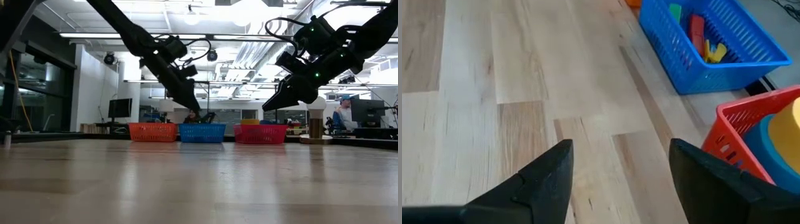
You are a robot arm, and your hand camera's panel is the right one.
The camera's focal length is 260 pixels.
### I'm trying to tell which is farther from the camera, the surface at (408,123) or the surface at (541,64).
the surface at (541,64)

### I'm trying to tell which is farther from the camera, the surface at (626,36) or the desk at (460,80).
the surface at (626,36)

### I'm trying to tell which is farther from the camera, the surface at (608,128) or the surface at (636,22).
the surface at (636,22)

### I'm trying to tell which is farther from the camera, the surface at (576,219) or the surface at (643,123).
the surface at (643,123)

